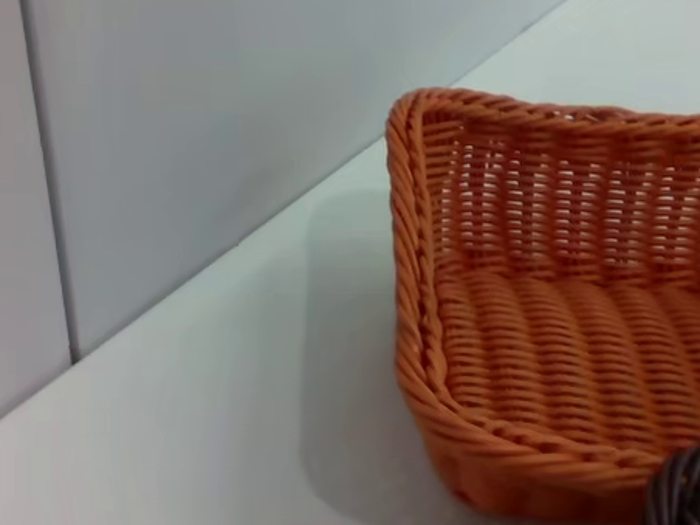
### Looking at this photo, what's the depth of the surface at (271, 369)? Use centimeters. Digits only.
42.3

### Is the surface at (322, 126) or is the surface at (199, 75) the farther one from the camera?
surface at (322, 126)

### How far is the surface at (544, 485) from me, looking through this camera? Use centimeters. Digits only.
31.8

